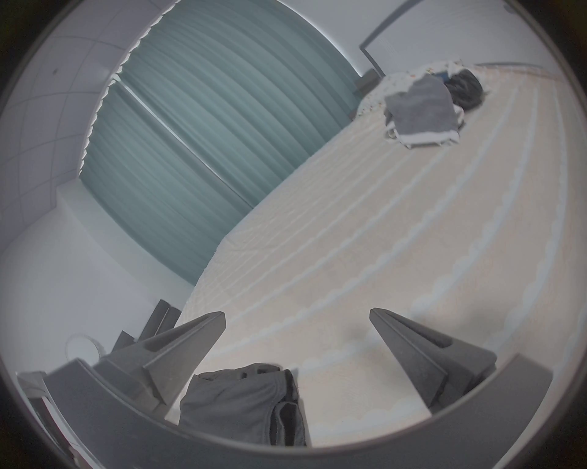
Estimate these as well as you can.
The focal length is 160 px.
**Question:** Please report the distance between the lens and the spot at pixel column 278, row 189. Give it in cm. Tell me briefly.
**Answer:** Maybe 111.0 centimetres.

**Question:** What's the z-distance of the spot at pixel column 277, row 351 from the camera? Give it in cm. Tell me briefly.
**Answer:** Depth: 20.3 centimetres.

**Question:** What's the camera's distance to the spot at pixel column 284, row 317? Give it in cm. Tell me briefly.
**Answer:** Depth: 24.3 centimetres.

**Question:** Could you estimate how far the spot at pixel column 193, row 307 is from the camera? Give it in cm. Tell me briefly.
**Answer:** Approximately 65.0 centimetres.

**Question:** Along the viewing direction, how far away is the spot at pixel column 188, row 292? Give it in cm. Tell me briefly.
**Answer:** Roughly 201.8 centimetres from the viewpoint.

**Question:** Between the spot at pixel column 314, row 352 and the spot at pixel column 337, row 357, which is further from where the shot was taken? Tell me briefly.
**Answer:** The spot at pixel column 314, row 352 is more distant.

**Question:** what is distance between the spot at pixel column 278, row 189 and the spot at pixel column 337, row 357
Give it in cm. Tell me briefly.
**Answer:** roughly 108.2 centimetres

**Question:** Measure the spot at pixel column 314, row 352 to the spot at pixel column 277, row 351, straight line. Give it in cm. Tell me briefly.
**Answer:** My estimate is 6.7 centimetres.

